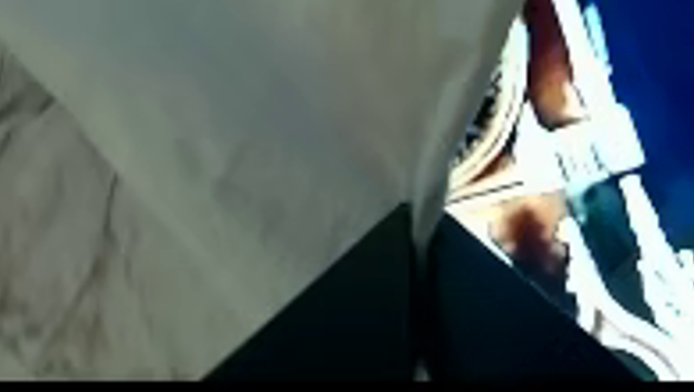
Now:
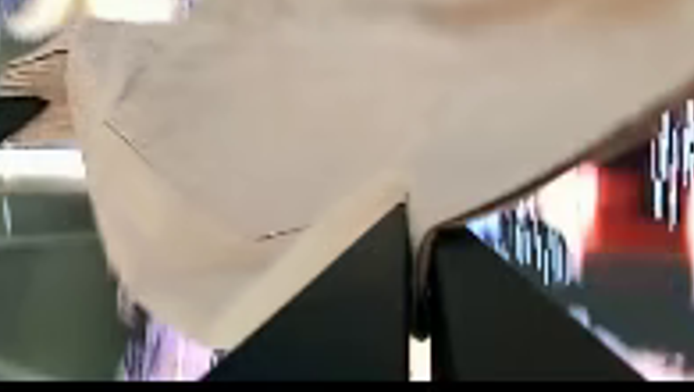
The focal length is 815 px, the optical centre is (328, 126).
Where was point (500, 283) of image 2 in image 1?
on the gripper
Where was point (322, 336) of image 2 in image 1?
on the gripper
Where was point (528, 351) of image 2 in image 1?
on the gripper
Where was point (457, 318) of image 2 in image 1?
on the gripper
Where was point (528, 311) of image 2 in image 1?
on the gripper
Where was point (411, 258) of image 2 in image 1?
on the gripper
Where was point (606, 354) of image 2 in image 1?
on the gripper
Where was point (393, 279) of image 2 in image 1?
on the gripper
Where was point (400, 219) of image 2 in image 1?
on the gripper
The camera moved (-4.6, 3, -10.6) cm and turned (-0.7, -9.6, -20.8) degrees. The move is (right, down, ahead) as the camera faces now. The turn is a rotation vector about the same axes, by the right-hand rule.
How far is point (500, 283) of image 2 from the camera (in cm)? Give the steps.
Match in image 1: it moves with the camera, so can't triangulate
Depth by eye ≈ 12.7 cm
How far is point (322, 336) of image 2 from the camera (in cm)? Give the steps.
Match in image 1: it moves with the camera, so can't triangulate
Depth by eye ≈ 10.8 cm
